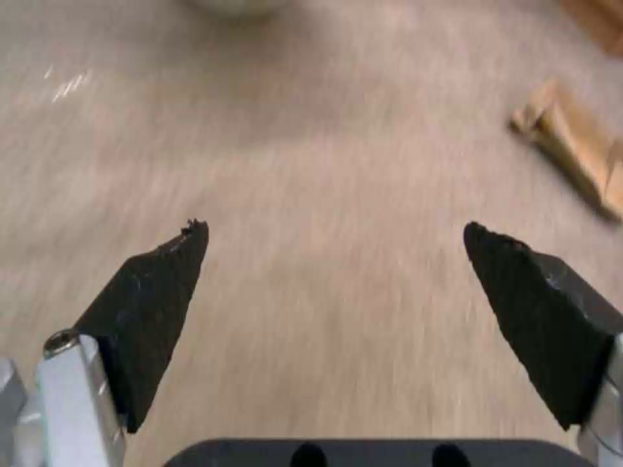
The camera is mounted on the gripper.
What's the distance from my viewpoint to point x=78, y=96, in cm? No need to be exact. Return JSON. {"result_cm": 30}
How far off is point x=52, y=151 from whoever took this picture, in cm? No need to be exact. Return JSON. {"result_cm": 27}
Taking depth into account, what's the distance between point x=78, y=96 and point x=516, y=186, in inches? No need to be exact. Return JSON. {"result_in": 21}
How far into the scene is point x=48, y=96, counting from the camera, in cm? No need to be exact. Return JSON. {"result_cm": 29}
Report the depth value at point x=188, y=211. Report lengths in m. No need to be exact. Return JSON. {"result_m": 0.28}
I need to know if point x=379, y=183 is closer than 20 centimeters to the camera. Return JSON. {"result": false}
